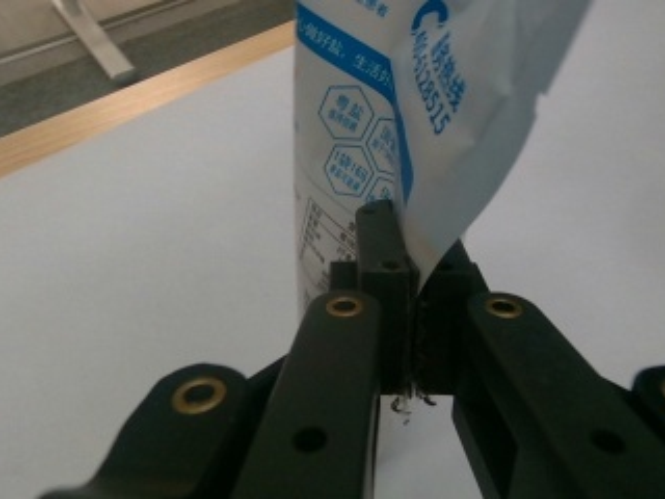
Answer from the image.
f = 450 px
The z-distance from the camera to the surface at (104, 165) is 28 cm.
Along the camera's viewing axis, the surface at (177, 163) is 28 cm out.
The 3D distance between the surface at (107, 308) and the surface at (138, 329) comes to 2 cm.
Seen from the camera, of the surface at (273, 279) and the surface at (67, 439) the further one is the surface at (273, 279).
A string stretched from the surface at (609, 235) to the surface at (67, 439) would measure 30 cm.
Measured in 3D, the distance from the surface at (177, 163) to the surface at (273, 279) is 10 cm.
